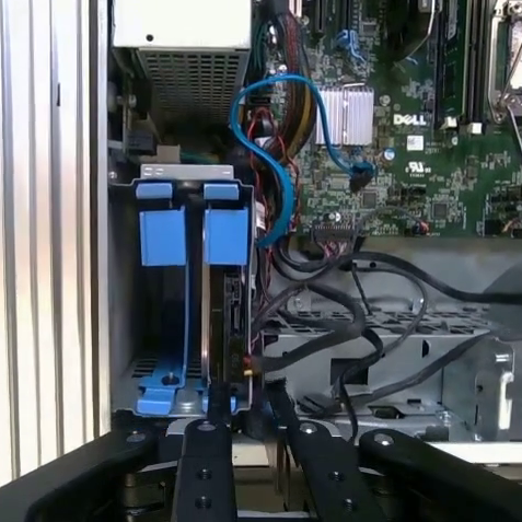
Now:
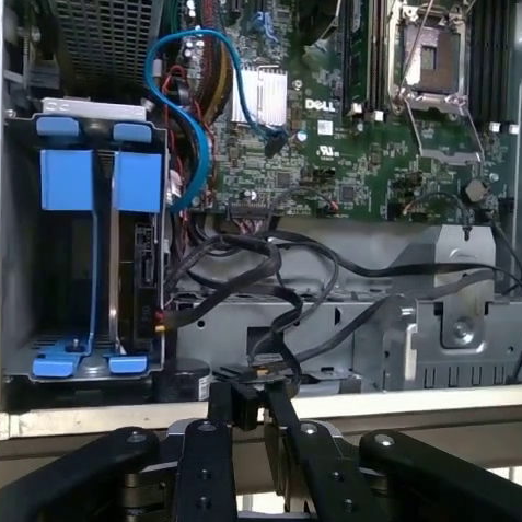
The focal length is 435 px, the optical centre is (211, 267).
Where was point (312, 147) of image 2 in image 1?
[400, 164]
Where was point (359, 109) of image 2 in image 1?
[453, 123]
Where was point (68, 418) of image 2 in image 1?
hidden
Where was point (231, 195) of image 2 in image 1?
[315, 217]
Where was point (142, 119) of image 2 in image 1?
[230, 178]
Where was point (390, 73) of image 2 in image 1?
[491, 78]
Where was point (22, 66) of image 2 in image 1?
[121, 132]
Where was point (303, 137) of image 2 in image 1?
[391, 155]
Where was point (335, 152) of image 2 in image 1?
[426, 168]
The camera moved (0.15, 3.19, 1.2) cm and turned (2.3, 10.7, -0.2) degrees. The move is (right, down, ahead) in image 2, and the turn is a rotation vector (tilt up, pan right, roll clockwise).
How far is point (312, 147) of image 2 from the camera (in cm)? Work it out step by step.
Same point in image 1: (400, 164)
Lens distortion: small
Corrected for the turn = (400, 164) rotated by (-2.3, -10.7, 0.2) degrees = (309, 188)
Disparity in y = 188 - 147 = 41 px
Pixels from centre = 188 - 267 = -79 px
Depth = (focal length × move down - pixels from centre × move ahead) / disparity = (435 × 3.19 - (-79) × 1.2) / 41 = (1387.65 - (-94.8)) / 41 = 1482.45 / 41 = 36.2 cm
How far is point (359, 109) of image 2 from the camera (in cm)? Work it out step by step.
Same point in image 1: (453, 123)
Lens distortion: small
Corrected for the turn = (453, 123) rotated by (-2.3, -10.7, 0.2) degrees = (354, 153)
Disparity in y = 153 - 109 = 44 px
Pixels from centre = 153 - 267 = -114 px
Depth = (focal length × move down - pixels from centre × move ahead) / disparity = (435 × 3.19 - (-114) × 1.2) / 44 = (1387.65 - (-136.8)) / 44 = 1524.45 / 44 = 34.6 cm
